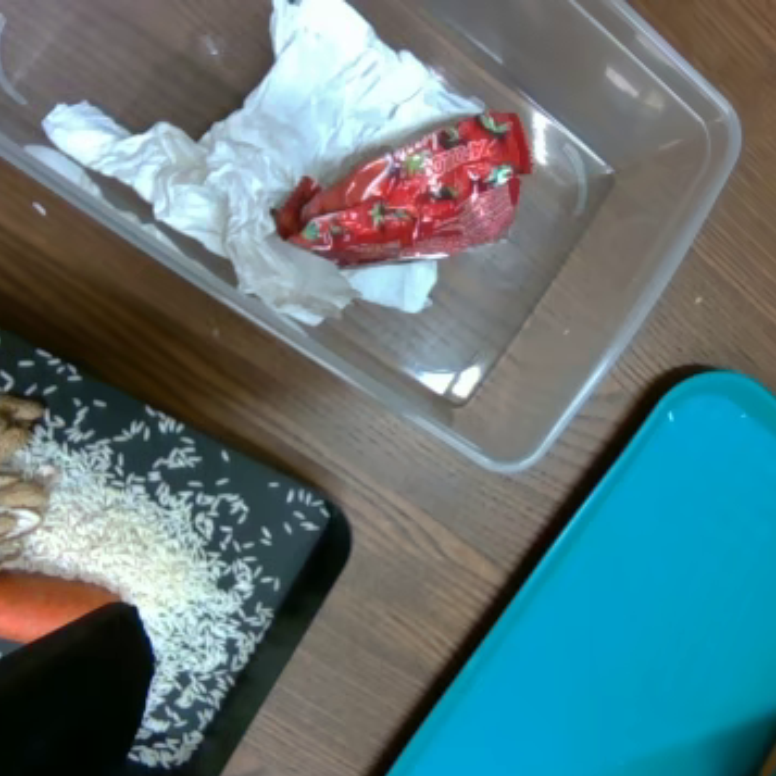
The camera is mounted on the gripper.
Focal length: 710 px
the red wrapper near 424,203 est. width (mm):
47
farthest of the red wrapper near 424,203 and the black tray near 303,557:
black tray
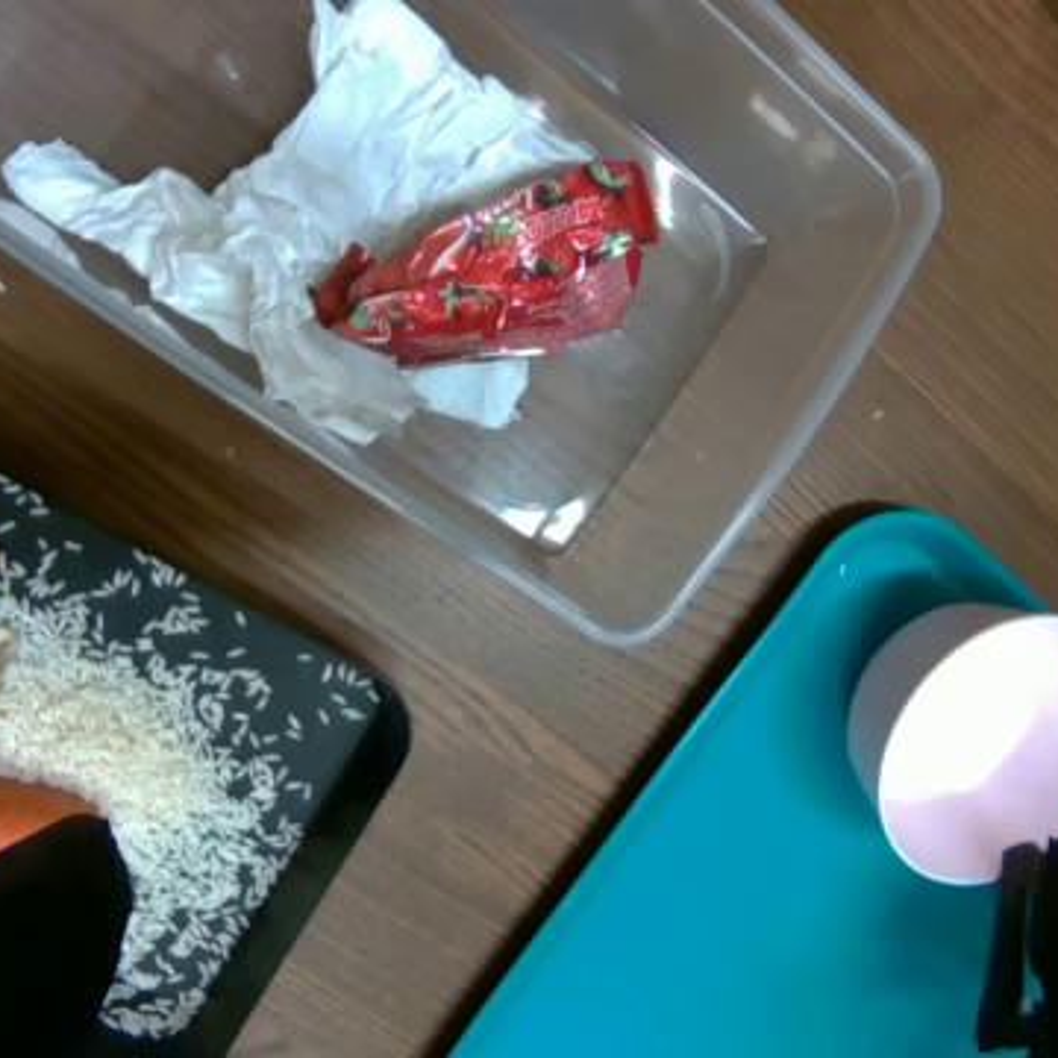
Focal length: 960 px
farthest of the white bowl near 994,695 and the red wrapper near 509,283:
white bowl
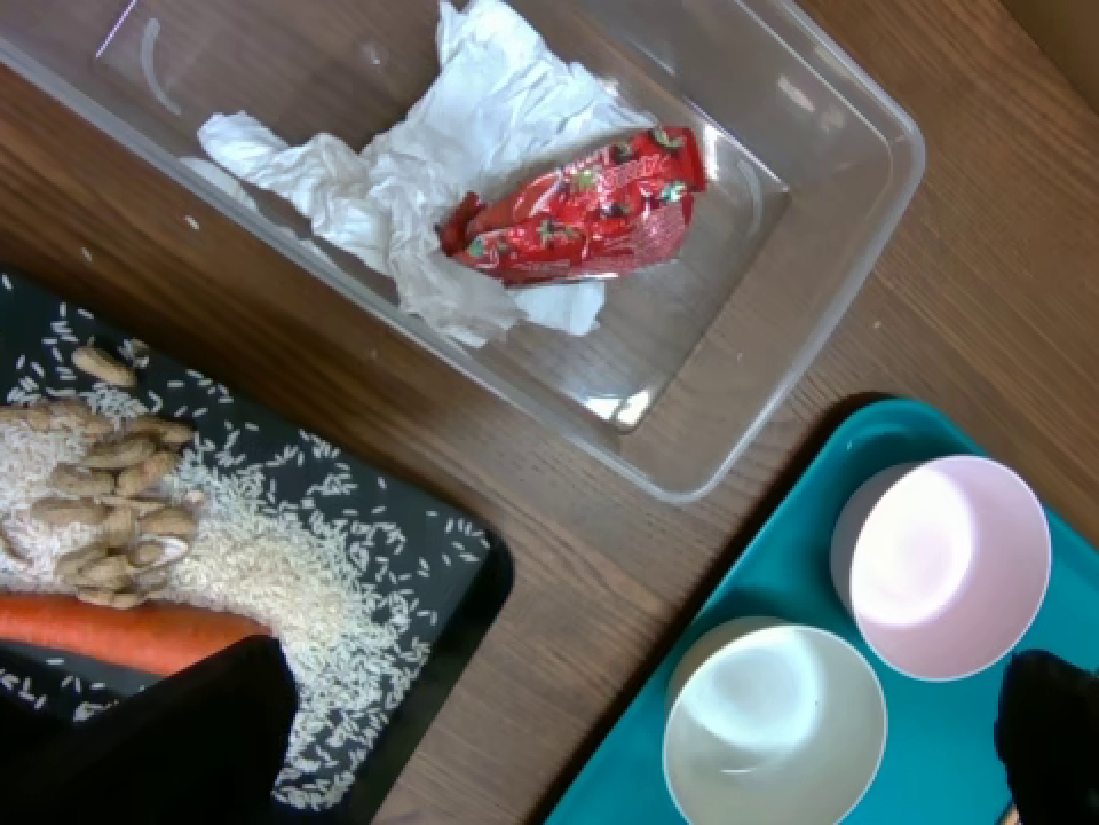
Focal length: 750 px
farthest of the carrot near 154,638 and the white bowl near 775,711:
white bowl
